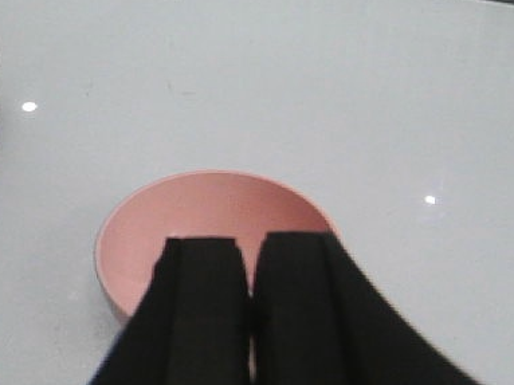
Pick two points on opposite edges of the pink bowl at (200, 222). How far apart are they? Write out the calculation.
True span: about 13.6 cm
Edges: (96, 261), (312, 203)
Apparent span = sqrt((312 - 96)^2 + (261 - 203)^2) = 224 px
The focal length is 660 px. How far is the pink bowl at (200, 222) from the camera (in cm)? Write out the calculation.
Distance = focal length * true span / apparent span = 660 * 13.6 / 224 = 40.1 cm
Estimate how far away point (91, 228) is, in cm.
45.5
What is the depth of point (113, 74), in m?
0.647
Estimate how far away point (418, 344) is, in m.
0.085
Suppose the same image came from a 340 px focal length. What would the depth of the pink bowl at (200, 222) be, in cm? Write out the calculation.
Distance = focal length * true span / apparent span = 340 * 13.6 / 224 = 20.6 cm
